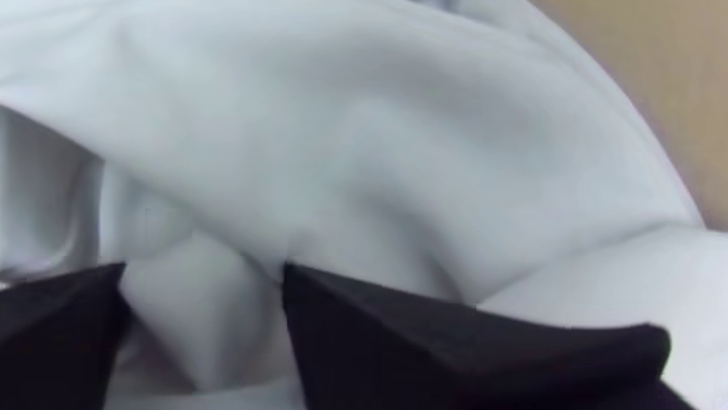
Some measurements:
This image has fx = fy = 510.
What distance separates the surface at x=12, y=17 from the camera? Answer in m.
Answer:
~0.123 meters.
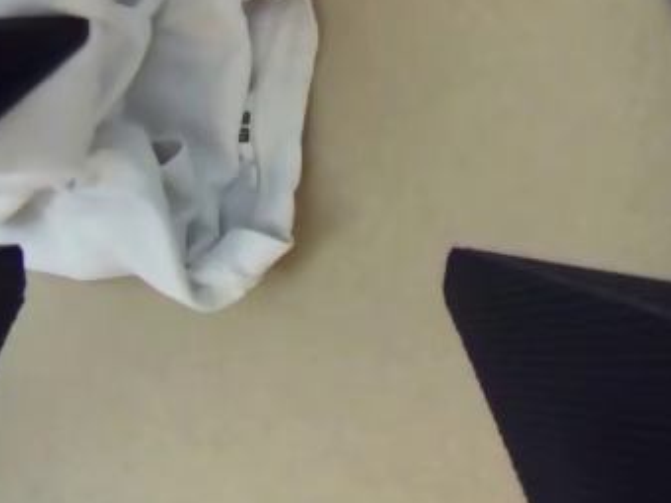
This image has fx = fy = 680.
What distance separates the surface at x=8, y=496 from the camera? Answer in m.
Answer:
~0.400 meters.
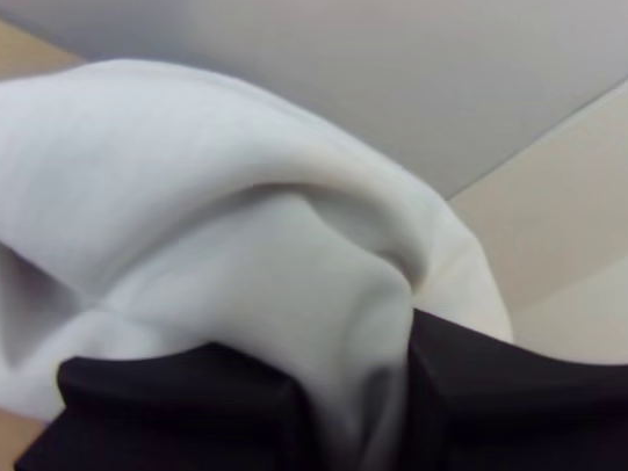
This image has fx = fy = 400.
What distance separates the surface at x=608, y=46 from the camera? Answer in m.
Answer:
~0.325 meters.
